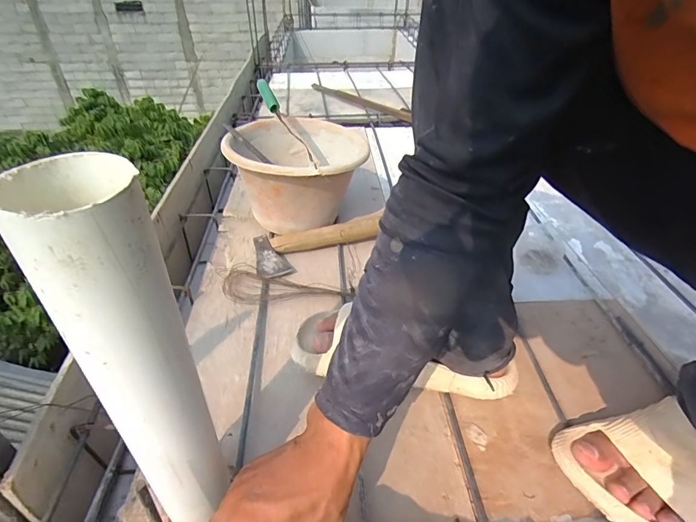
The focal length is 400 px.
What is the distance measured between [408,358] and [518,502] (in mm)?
236

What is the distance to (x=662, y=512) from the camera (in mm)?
379

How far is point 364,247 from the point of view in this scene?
758 mm

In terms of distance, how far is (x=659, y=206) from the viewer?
38.1 cm

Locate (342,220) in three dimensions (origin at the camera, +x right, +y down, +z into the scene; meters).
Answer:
(-0.011, -0.084, 0.826)

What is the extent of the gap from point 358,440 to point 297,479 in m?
0.052

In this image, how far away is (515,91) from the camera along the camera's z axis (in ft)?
0.778

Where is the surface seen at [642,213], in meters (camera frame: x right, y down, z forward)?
(0.287, -0.046, 0.394)

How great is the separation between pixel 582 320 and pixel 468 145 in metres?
0.485

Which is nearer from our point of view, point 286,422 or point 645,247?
point 645,247

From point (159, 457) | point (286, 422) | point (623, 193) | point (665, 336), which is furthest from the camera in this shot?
point (665, 336)

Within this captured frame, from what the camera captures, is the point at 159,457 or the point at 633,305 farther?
the point at 633,305

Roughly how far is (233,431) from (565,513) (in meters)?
0.359

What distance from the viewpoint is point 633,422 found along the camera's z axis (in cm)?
42.3

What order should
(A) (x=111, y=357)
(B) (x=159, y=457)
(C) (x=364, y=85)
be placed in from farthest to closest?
1. (C) (x=364, y=85)
2. (B) (x=159, y=457)
3. (A) (x=111, y=357)

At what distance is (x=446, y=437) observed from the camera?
1.542 ft

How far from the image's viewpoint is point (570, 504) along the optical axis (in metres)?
0.410

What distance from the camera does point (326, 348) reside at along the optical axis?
49.5 cm

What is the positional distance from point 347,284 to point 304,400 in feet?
0.723

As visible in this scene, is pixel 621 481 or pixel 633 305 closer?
pixel 621 481

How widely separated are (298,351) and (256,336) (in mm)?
102

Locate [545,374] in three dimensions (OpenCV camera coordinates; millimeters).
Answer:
(264, 153, 542)

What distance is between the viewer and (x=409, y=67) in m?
1.774
